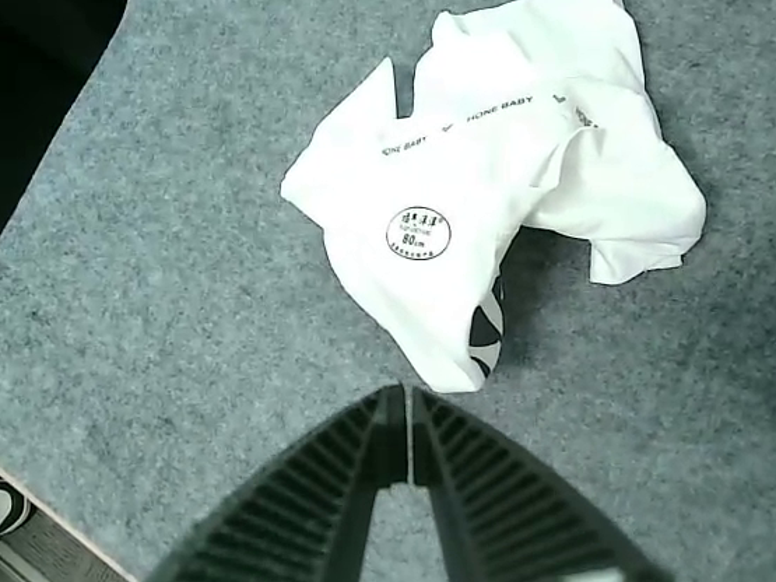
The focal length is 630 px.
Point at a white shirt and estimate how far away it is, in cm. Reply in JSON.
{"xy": [485, 197], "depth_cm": 24.4}
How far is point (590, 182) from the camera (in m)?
0.265
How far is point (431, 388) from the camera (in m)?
0.285
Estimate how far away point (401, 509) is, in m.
0.307
